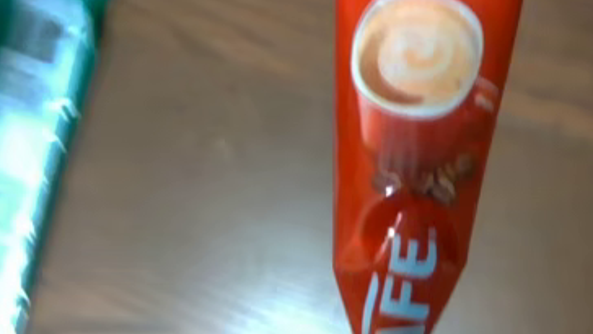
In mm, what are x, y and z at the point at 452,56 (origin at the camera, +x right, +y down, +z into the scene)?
(21, -15, 68)

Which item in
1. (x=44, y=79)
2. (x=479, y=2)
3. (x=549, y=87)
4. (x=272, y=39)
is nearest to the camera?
(x=479, y=2)

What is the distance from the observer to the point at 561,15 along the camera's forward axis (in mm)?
287

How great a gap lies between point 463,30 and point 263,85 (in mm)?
279

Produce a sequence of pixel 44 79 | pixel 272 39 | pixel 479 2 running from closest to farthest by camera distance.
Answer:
pixel 479 2
pixel 272 39
pixel 44 79

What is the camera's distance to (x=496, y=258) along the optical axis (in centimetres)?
29.9

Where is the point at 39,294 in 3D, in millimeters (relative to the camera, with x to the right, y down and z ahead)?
(-177, 90, 394)

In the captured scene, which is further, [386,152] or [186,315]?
[186,315]

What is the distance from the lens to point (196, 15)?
1.165ft

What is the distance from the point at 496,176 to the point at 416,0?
0.253 m

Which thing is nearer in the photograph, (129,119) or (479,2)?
(479,2)

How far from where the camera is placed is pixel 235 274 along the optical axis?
1.145 ft

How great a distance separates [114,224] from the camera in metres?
0.375

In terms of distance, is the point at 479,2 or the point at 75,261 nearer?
the point at 479,2

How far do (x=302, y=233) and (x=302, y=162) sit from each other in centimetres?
4.5

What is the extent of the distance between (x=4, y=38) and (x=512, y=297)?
1.184 ft

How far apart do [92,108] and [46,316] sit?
0.150 m

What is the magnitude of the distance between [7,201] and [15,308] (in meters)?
0.077

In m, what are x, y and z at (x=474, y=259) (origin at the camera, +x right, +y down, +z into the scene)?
(0.107, 0.056, 0.303)

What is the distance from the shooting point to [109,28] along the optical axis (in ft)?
1.226

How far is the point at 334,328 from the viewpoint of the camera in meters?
0.329

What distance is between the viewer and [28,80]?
0.370 metres

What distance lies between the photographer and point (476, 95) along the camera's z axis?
2.71 inches
